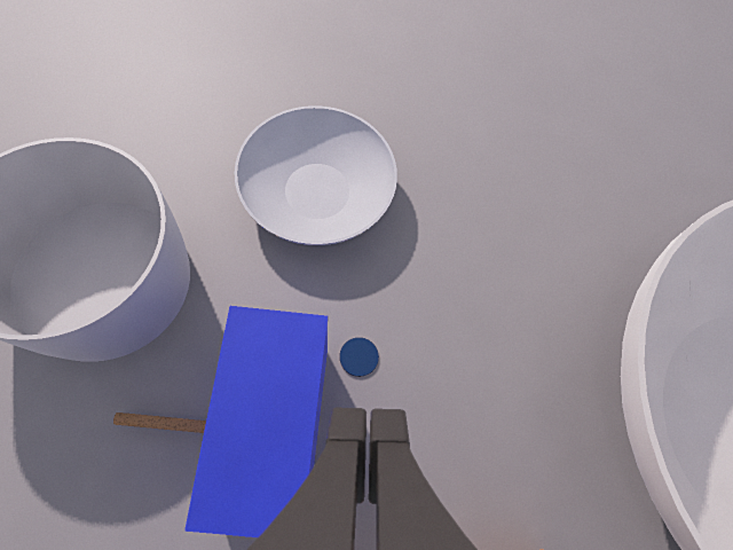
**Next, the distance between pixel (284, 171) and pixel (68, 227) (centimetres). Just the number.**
13.8

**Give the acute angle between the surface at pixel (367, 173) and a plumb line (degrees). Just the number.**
58

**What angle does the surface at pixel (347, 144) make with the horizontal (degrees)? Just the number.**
34

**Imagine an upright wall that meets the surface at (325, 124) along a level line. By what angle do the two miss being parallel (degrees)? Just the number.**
44

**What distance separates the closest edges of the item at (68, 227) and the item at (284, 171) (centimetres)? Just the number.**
3.9

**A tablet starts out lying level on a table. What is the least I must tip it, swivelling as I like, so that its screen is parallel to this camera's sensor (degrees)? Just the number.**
22

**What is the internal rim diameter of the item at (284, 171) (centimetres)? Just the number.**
9.9

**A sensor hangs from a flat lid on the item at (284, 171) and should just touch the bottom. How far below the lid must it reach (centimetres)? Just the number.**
2.4

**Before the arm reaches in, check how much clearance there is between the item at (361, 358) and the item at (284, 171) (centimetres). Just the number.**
5.8

